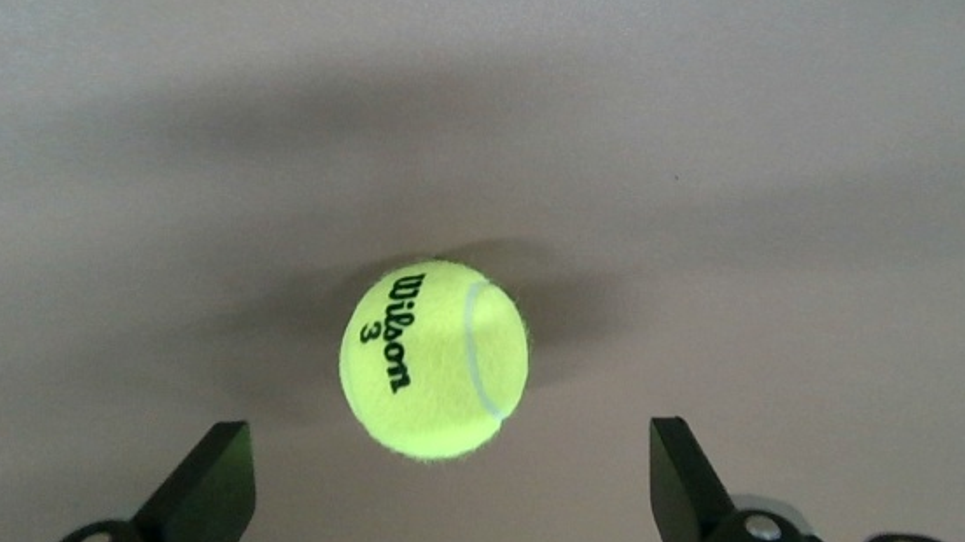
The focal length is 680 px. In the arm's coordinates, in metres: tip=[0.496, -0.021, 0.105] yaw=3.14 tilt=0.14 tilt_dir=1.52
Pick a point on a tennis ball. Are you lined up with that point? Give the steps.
Tennis ball: at (432, 364)
Where the gripper would land: (464, 309)
Offset right in the image: about -0.010 m
Offset up in the image: about -0.012 m
Image right, in the arm's axes = (cos(yaw), sin(yaw)) = (cos(3.14), sin(3.14)) = (-1.000, 0.002)
Image up, in the arm's axes = (-sin(yaw), cos(yaw)) = (-0.002, -1.000)
Move = offset right * image right + offset up * image up = -0.010 * (-1.000, 0.002) + (-0.012) * (-0.002, -1.000) = (0.010, 0.012) m
Goal = tip + move = (0.496, -0.021) + (0.010, 0.012) = (0.506, -0.009) m
Distance to move = sqrt(0.010^2 + 0.012^2) = 0.016 m
Lined up (within 0.02 m)? 0.016 < 0.02, so yes
